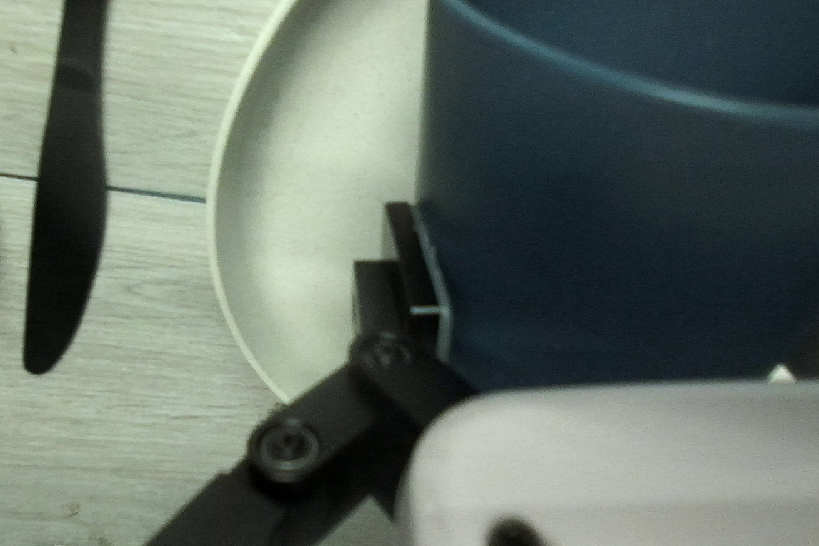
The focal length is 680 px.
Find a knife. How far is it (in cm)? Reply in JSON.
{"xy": [72, 178], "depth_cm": 20.7}
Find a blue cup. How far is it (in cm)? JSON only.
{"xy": [672, 138], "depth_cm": 8.6}
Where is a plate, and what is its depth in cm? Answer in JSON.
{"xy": [314, 159], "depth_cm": 20.6}
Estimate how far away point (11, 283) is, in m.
0.23
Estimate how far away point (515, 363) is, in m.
0.12
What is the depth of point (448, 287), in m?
0.13
